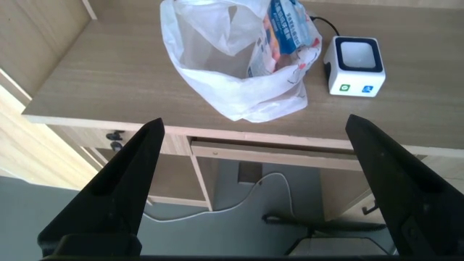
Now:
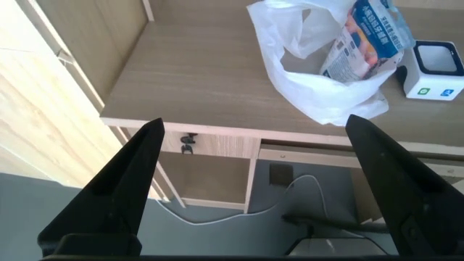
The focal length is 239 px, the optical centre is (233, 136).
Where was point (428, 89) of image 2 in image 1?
[348, 85]
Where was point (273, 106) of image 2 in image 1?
[195, 103]
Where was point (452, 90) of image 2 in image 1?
[371, 87]
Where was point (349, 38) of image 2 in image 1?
[264, 34]
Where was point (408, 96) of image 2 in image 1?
[331, 92]
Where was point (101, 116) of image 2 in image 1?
[23, 113]
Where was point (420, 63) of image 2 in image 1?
[340, 59]
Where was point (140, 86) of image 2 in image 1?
[68, 84]
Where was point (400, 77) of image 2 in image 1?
[327, 73]
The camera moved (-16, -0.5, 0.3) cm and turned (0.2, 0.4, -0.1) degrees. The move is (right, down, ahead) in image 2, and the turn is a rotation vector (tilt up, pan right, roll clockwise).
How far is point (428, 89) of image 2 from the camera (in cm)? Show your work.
Match in image 1: (348, 85)
Lens distortion: small
Corrected for the turn = (348, 85) rotated by (-0.2, -0.4, 0.1) degrees = (346, 86)
Shift in x = 346 - 428 = -82 px
Pixels from centre = 346 - 233 = 113 px
Depth = (focal length × move right - pixels from centre × move ahead) / shift = (239 × (-16) - 113 × 0.3) / (-82) = (-3824 - 33.9) / (-82) = -3857.9 / (-82) = 47.0 cm
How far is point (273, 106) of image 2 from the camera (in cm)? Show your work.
Match in image 1: (195, 103)
Lens distortion: small
Corrected for the turn = (195, 103) rotated by (-0.2, -0.4, 0.1) degrees = (193, 104)
Shift in x = 193 - 273 = -80 px
Pixels from centre = 193 - 233 = -40 px
Depth = (focal length × move right - pixels from centre × move ahead) / shift = (239 × (-16) - (-40) × 0.3) / (-80) = (-3824 - (-12)) / (-80) = -3812 / (-80) = 47.6 cm
